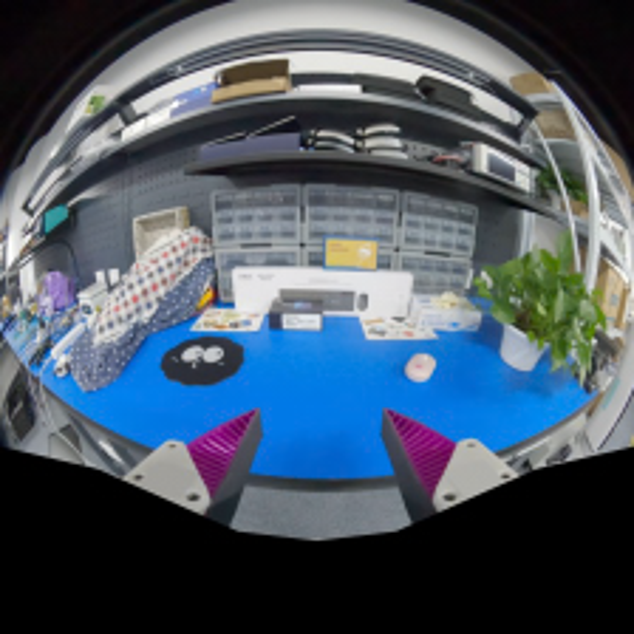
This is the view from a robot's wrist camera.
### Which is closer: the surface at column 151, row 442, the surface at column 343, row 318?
the surface at column 151, row 442

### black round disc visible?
yes

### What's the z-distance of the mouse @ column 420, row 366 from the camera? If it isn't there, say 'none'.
19 in

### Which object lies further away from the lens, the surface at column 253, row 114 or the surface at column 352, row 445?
the surface at column 253, row 114

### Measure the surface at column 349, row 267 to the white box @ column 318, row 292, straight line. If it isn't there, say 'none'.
5 in

